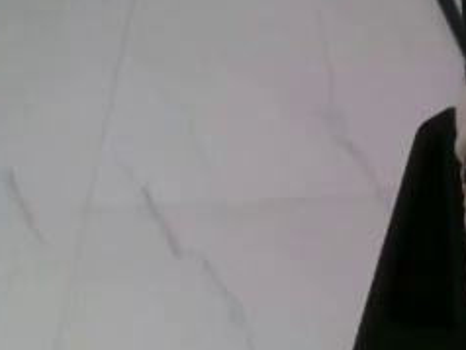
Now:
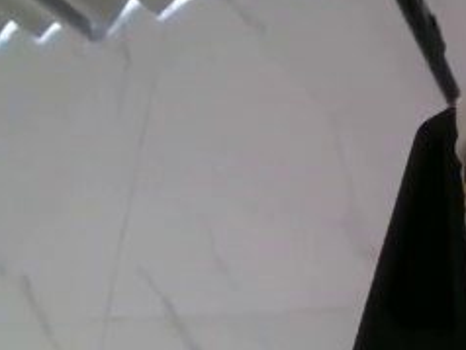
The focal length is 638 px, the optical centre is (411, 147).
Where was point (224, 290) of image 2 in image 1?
[202, 180]
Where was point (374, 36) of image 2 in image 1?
out of view
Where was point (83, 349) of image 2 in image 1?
[63, 238]
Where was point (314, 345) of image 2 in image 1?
[289, 233]
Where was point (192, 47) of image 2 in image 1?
out of view
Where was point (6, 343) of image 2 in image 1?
out of view
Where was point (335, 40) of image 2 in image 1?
out of view
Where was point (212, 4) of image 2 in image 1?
out of view
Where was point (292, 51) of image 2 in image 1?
out of view
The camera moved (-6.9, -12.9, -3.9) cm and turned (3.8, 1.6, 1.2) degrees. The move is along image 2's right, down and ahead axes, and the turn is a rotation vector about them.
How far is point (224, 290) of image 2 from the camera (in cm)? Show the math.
Same point in image 1: (202, 180)
Lens distortion: small
With the camera's turn undone = (202, 180) rotated by (-3.8, -1.6, -1.2) degrees = (182, 228)
Shift in y = 228 − 290 = -62 px
Pixels from centre = 228 − 147 = 81 px
Depth = (focal length × move down − pixels from centre × move ahead) / shift = (638 × (-12.9) − 81 × (-3.9)) / (-62) = (-8230.2 − (-315.9)) / (-62) = -7914.3 / (-62) = 127.7 cm
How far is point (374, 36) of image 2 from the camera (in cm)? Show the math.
Same point in image 1: out of view, so can't triangulate
Estimated depth ≈ 140.2 cm
